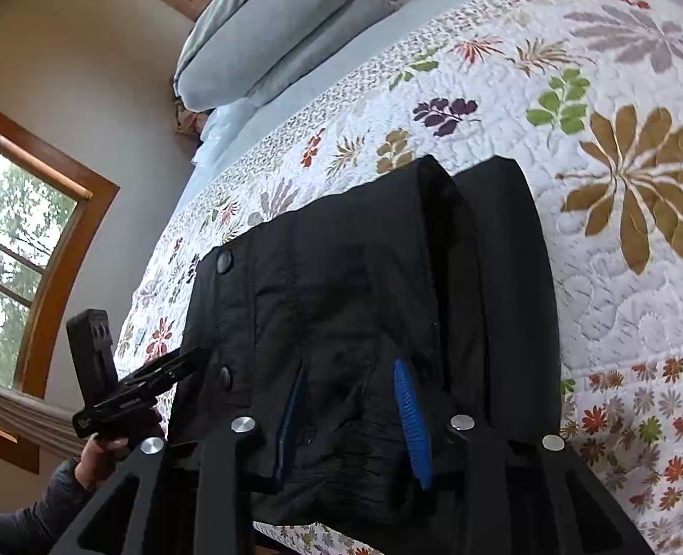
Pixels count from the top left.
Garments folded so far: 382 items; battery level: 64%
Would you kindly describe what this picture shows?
A gripper with two fingers is positioned over a folded black garment on a bed with a floral quilt, while a hand holding another black device and a window are visible on the left.
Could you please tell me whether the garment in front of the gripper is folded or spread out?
Folded
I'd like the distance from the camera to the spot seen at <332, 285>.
0.150 m
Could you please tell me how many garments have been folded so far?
382 items
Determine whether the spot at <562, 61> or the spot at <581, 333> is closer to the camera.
the spot at <581, 333>
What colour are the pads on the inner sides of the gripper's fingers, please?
The pads on the gripper's fingers are blue.
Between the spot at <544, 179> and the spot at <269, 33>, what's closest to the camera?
the spot at <544, 179>
